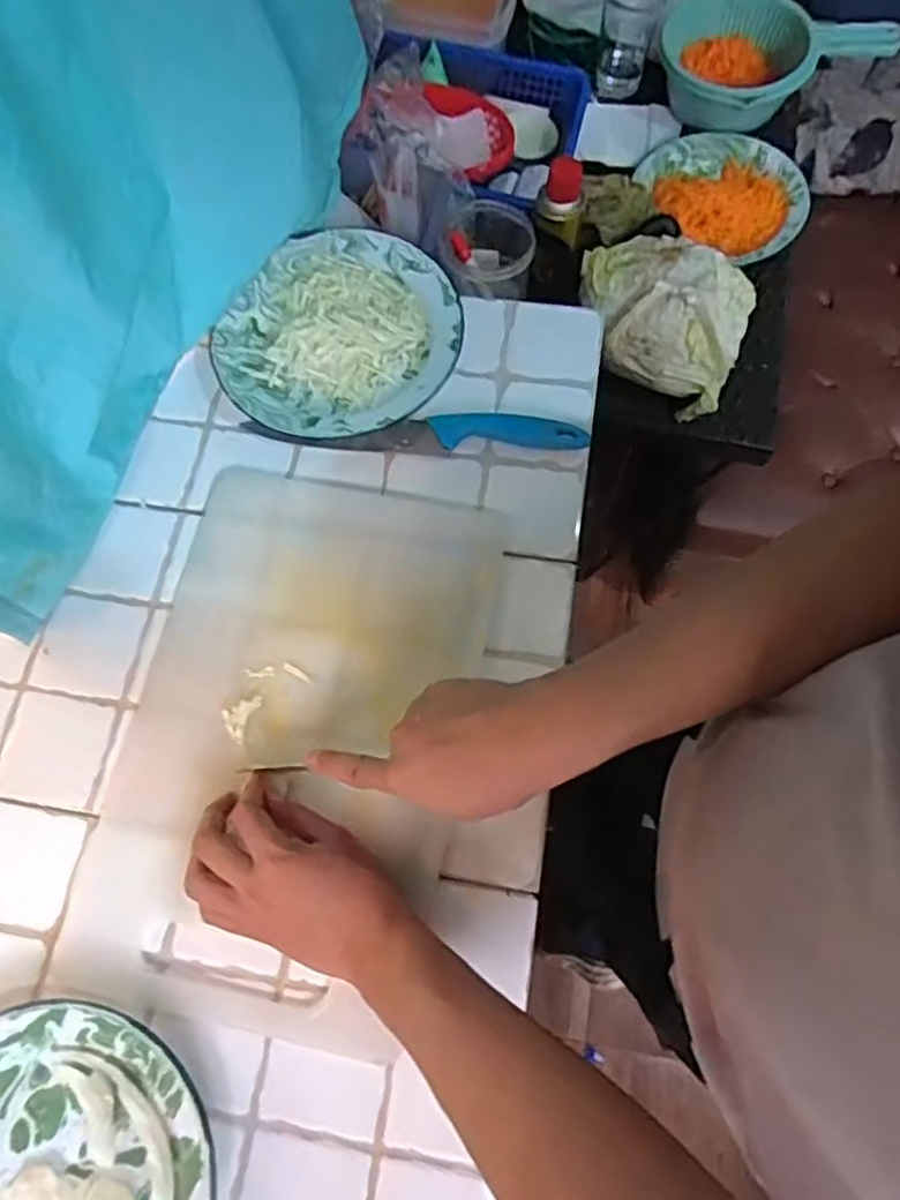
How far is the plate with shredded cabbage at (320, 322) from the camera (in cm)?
64.3
